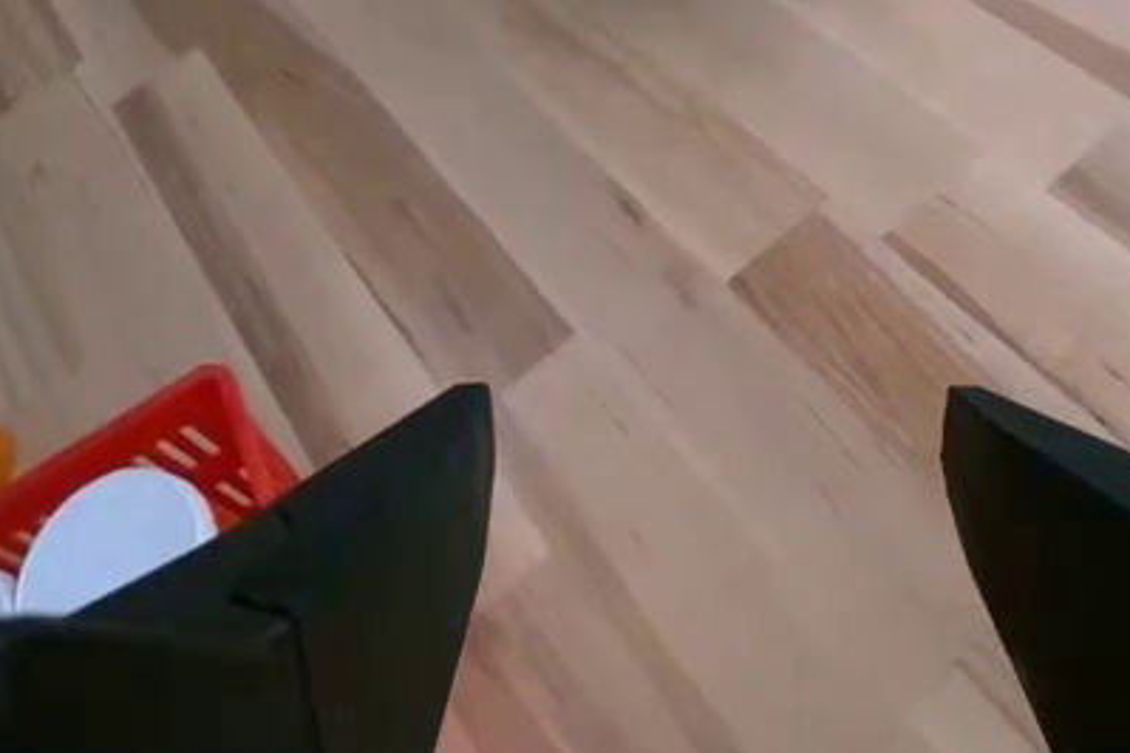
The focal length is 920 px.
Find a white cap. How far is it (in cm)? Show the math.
Location: (134, 519)
Opposite edges: (22, 576), (194, 490)
Size in the image = sqrt((194 - 22)**2 + (576 - 490)**2) = 192 px
Real size ~ 4.1 cm
Distance from the camera = focal length * real size / size in the image = 920 * 4.1 / 192 = 19.6 cm
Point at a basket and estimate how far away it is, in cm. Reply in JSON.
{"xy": [191, 434], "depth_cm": 24.1}
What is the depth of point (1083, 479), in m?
0.078
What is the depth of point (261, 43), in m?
0.387
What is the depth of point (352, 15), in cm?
38.4
